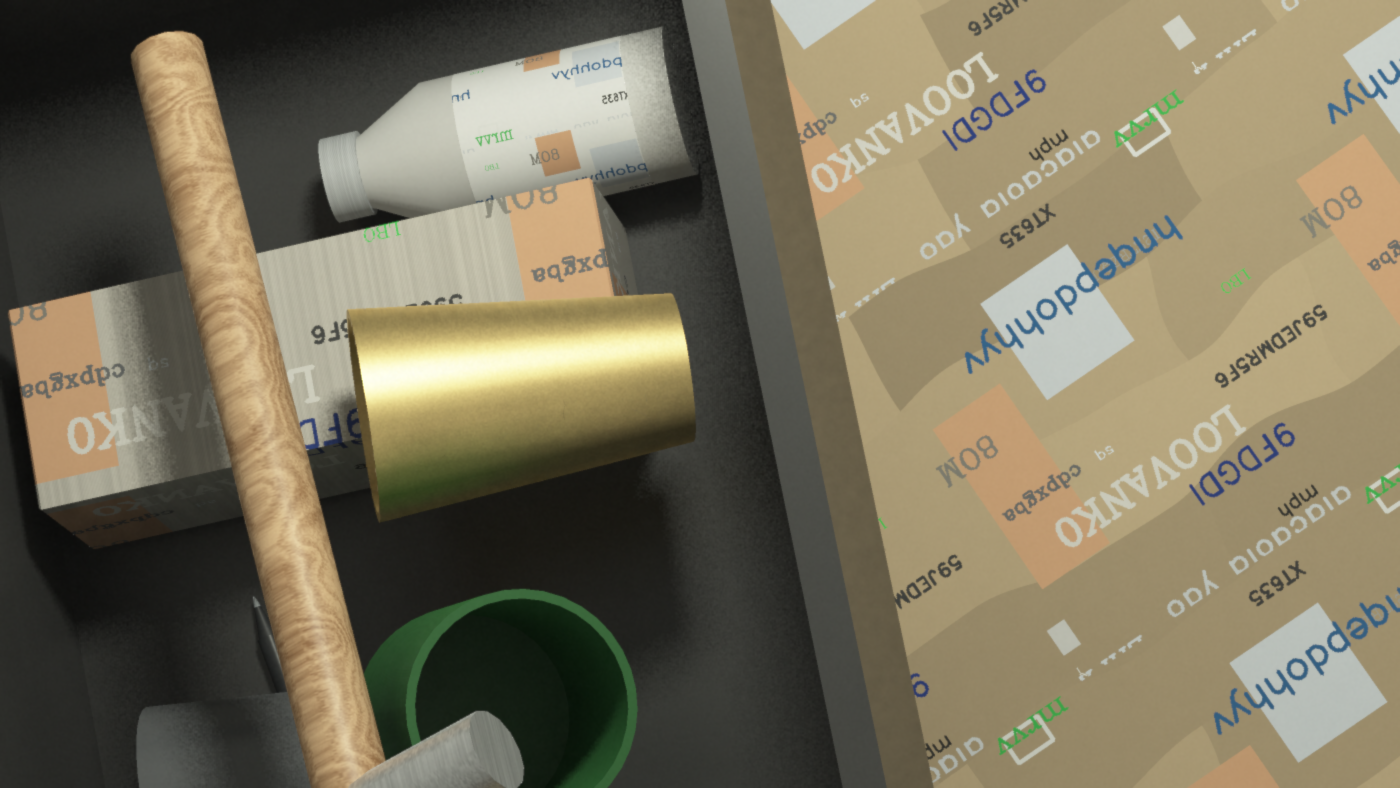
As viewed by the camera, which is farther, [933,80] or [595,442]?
[933,80]

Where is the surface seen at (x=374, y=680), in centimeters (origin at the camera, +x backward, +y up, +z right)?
(-182.7, -9.4, -10.6)

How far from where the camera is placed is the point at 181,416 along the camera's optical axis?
1913mm

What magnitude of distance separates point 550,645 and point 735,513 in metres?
0.126

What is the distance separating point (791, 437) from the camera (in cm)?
178.3

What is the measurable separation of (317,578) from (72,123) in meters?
0.294

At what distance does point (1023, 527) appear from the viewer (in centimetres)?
194.0

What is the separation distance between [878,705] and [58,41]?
428 millimetres

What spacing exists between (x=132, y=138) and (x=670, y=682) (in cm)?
27.9

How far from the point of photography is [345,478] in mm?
1949

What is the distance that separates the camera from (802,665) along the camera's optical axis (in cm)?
194.0

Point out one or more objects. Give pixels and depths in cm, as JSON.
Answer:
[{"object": "cup", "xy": [513, 393], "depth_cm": 182.9}]

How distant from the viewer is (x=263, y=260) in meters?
1.921

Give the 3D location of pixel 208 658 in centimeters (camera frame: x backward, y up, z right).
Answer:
(-197.2, -9.3, -17.3)

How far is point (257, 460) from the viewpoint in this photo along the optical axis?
71.00 inches

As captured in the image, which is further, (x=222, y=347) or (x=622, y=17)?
(x=622, y=17)

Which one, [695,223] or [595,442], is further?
[695,223]

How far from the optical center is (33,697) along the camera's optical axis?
1896 mm
